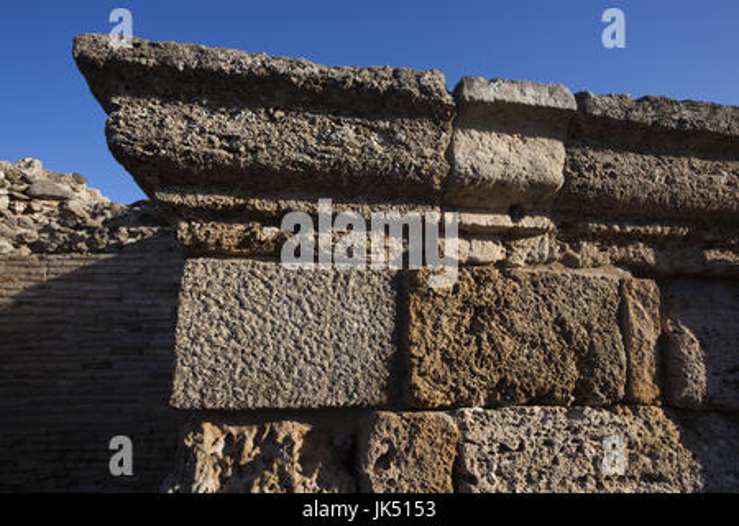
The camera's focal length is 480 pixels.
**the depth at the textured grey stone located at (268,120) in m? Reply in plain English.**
1.37 m, roughly.

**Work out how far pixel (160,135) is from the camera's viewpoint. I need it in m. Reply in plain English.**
About 1.30 m from the camera.

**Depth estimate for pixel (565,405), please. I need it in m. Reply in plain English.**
About 1.45 m.

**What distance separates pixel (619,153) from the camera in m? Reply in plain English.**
Its depth is about 1.59 m.

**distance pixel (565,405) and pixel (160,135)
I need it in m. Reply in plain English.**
The distance is about 1.41 m.

